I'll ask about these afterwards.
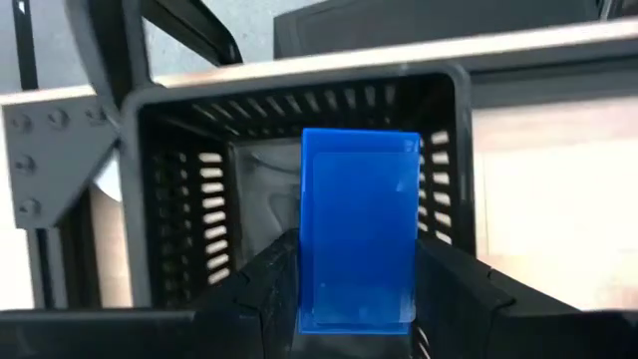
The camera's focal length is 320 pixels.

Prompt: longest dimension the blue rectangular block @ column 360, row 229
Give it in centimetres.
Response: 5.9 cm

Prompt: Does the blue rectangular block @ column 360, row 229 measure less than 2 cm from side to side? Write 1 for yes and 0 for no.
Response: 0

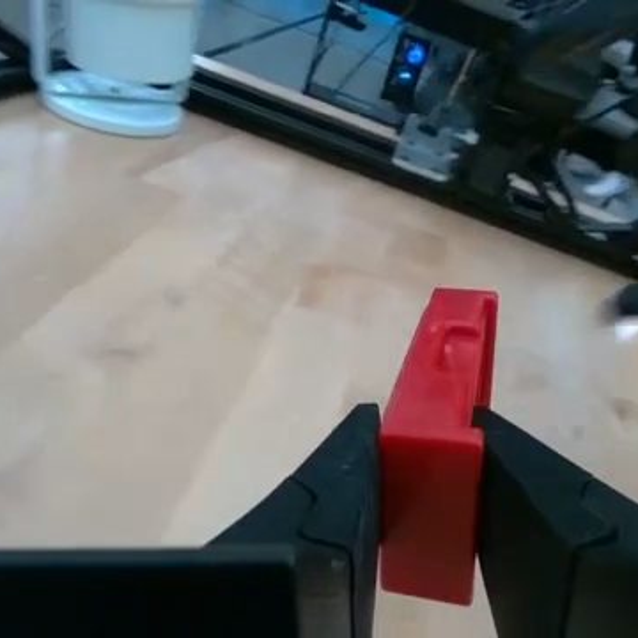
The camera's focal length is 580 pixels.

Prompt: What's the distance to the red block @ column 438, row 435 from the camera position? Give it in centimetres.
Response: 8.5 cm

